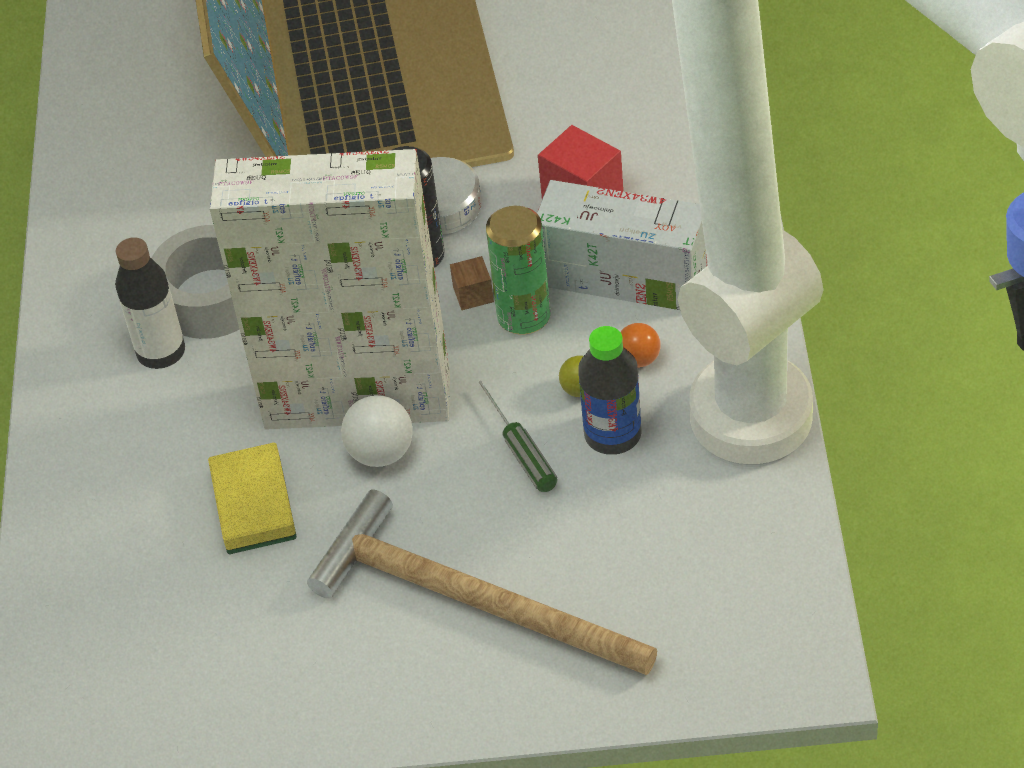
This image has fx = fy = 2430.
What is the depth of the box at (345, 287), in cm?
220.3
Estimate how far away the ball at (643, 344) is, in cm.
237.1
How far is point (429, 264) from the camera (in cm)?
219.0
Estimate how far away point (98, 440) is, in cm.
233.1
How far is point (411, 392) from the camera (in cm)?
227.8
